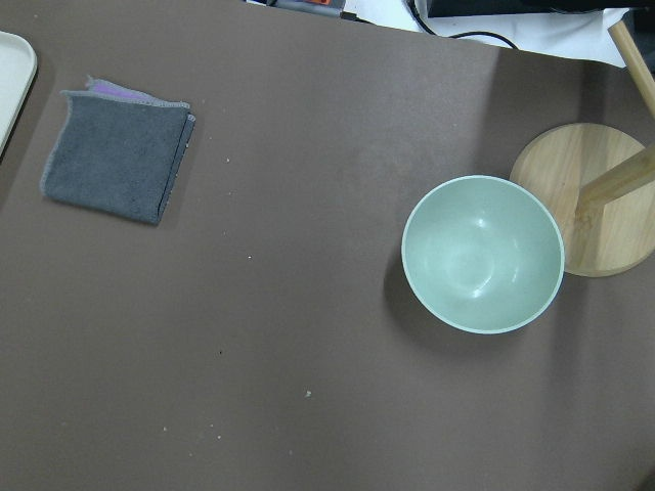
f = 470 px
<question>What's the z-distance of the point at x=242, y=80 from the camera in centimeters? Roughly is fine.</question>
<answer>49 centimeters</answer>
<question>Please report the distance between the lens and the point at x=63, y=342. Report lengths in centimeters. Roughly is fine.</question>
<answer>44 centimeters</answer>
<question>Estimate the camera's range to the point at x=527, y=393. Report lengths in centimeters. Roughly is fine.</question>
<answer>42 centimeters</answer>
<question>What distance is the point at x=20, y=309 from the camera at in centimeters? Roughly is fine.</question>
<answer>45 centimeters</answer>
